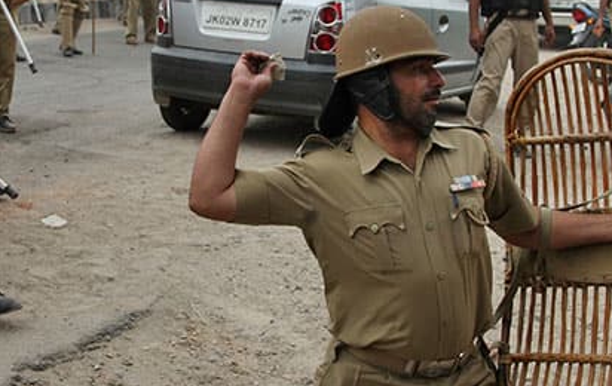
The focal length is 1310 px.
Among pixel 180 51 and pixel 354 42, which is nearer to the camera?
pixel 354 42

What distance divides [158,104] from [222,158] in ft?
25.0

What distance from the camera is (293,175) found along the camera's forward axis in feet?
9.78

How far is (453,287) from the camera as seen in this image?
2.95 metres

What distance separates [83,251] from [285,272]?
1000 millimetres

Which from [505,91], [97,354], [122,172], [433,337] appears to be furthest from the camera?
[505,91]

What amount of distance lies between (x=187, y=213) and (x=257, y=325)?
168 cm

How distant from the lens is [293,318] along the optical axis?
19.3ft

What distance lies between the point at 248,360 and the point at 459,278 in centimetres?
248

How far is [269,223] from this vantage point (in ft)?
9.74

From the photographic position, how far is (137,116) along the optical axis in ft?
35.3

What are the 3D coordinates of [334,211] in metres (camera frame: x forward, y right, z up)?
(2.96, 0.07, -0.04)

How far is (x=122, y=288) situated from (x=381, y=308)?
3162mm

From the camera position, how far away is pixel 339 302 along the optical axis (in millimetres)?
3012

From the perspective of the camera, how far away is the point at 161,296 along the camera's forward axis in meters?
5.87

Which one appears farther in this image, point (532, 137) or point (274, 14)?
point (274, 14)

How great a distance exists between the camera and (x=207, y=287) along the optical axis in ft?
20.1

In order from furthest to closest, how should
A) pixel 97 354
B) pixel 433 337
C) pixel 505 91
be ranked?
pixel 505 91 > pixel 97 354 > pixel 433 337

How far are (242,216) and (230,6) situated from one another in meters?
6.65

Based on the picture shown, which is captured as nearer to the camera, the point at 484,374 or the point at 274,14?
the point at 484,374

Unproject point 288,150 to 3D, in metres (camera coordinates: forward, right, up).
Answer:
(9.48, -0.12, 0.30)

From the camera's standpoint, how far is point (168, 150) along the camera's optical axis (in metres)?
9.28

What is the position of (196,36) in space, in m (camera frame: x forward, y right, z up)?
(9.54, -0.79, 1.13)
